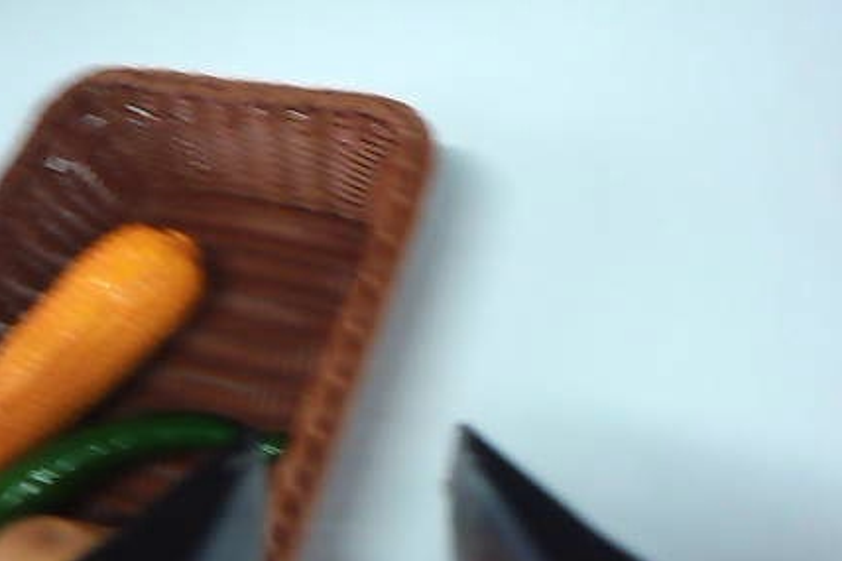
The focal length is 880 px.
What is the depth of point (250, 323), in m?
0.406
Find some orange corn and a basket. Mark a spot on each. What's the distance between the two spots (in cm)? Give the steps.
Orange corn: at (130, 290), depth ≈ 36.9 cm
Basket: at (296, 184), depth ≈ 42.4 cm
Offset across the image ≈ 8.2 cm
Depth offset = 42.4 − 36.9 = 5.5 cm
Straight-line distance = √(offset across the image² + depth offset²) = √(8.2² + 5.5²) = 9.9 cm
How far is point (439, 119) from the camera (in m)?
0.460
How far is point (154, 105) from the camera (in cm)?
42.2
